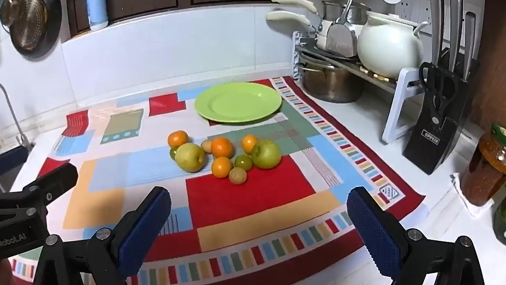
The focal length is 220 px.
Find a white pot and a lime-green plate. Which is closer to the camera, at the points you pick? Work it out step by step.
White pot: pixel (388, 43), depth ≈ 33.6 cm
Lime-green plate: pixel (227, 103), depth ≈ 55.7 cm
Depths: 33.6 < 55.7
Closer: white pot
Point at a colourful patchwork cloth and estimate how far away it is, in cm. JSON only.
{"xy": [229, 243], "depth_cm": 24.0}
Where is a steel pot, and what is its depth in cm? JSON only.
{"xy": [326, 82], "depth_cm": 54.5}
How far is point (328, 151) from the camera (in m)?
0.39
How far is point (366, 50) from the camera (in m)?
0.39
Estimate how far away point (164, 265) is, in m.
0.20
